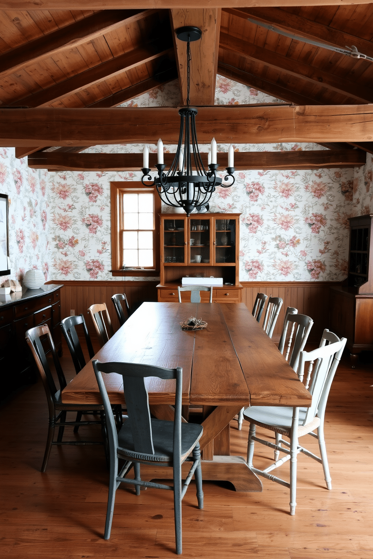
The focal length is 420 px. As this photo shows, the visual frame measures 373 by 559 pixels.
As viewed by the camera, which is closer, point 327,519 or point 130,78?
point 327,519

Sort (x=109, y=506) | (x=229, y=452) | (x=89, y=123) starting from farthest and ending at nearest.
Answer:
(x=89, y=123) → (x=229, y=452) → (x=109, y=506)

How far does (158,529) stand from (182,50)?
3.51m

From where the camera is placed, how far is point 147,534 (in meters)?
2.12

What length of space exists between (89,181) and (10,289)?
8.06ft

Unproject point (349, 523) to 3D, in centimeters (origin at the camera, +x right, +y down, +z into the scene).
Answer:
(85, 128, 222)

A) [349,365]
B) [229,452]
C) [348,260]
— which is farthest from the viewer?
[348,260]

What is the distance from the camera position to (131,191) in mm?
6438

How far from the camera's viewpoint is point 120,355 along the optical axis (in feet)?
8.18

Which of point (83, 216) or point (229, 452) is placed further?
point (83, 216)

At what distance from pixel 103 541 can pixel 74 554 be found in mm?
149

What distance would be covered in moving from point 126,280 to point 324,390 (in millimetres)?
4395

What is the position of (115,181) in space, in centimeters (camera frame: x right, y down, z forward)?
(-106, -147, 631)

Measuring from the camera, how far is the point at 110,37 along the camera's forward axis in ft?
14.6

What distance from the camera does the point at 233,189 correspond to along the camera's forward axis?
20.6 feet

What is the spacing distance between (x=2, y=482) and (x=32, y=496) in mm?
278

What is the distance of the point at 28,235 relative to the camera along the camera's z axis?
5.60 m

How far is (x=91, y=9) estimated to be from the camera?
7.77ft

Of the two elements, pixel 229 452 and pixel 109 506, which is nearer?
pixel 109 506

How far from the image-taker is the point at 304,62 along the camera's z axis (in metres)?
4.64

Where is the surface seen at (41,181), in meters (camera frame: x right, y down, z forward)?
(-2.08, -1.40, 6.04)

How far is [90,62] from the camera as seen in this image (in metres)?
4.73

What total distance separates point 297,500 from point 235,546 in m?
0.57
